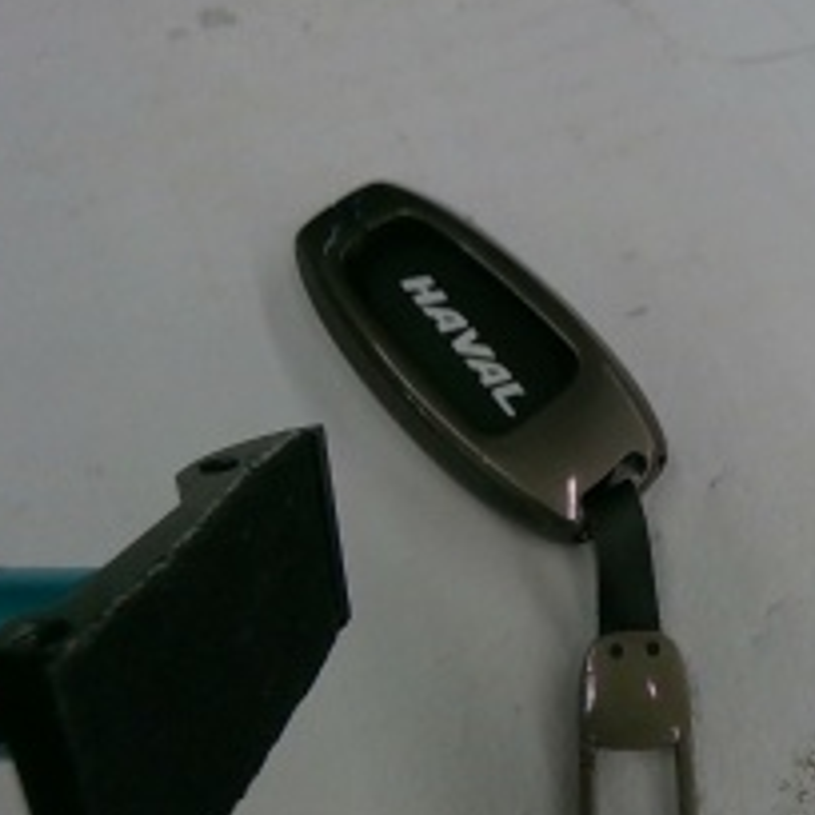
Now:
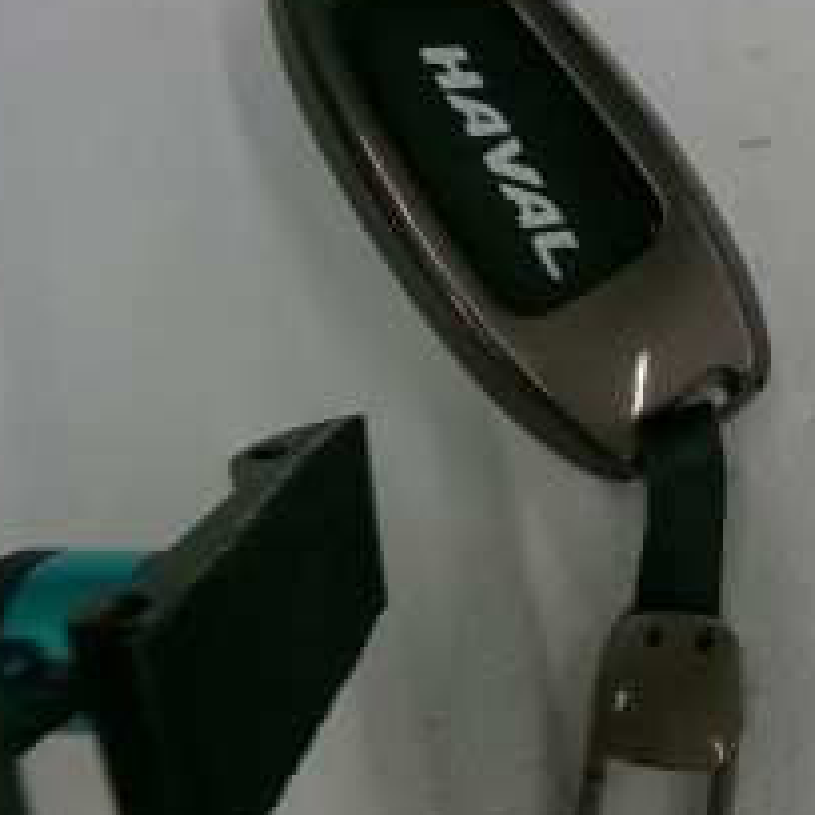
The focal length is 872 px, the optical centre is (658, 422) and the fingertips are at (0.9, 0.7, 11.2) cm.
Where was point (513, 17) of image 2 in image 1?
[462, 253]
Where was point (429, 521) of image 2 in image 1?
[440, 600]
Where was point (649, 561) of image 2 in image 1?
[603, 598]
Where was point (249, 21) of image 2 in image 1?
[278, 280]
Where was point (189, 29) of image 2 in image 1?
[238, 291]
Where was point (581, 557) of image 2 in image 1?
[554, 609]
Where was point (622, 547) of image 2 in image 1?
[582, 596]
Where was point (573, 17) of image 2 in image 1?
[500, 247]
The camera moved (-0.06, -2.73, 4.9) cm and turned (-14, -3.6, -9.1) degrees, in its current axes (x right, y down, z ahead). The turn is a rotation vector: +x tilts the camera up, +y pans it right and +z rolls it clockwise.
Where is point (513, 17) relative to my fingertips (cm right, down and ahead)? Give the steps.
Match in image 1: (462, 253)
Lens distortion: small
Corrected for the turn = (462, 253) rotated by (14, 3.6, 9.1) degrees = (553, -8)
Parallax in x = 553 - 513 = 40 px
Pixels from centre = 553 - 658 = -105 px
Depth = (focal length * move right - pixels from centre * move ahead) / parallax = (872 * (-0.06) - (-105) * 4.9) / 40 = (-52.32 - (-514.5)) / 40 = 462.18 / 40 = 11.6 cm
Right of the camera = (x - centre x) * depth / focal length = (513 - 658) * 11.6 / 872 = -1.9 cm
Down from the camera = (y - centre y) * depth / focal length = (17 - 422) * 11.6 / 872 = -5.4 cm
From the fingertips = (right, down, depth) - fingertips = (-1.9, -5.4, 11.6) - (0.9, 0.7, 11.2) = (-2.8, -6.1, 0.4) cm
Between the fingers? no
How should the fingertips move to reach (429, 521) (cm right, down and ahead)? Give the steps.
Match in image 1: (440, 600)
Lens distortion: small
Corrected for the turn = (440, 600) rotated by (14, 3.6, 9.1) degrees = (492, 353)
Parallax in y = 353 - 521 = -168 px
Pixels from centre = 353 - 422 = -69 px
Depth = (focal length * move down - pixels from centre * move ahead) / parallax = (872 * (-2.73) - (-69) * 4.9) / (-168) = (-2380.56 - (-338.1)) / (-168) = -2042.46 / (-168) = 12.2 cm
Right of the camera = (x - centre x) * depth / focal length = (429 - 658) * 12.2 / 872 = -3.2 cm
Down from the camera = (y - centre y) * depth / focal length = (521 - 422) * 12.2 / 872 = 1.4 cm
From the fingertips = (right, down, depth) - fingertips = (-3.2, 1.4, 12.2) - (0.9, 0.7, 11.2) = (-4.1, 0.7, 1.0) cm
Between the fingers? maybe
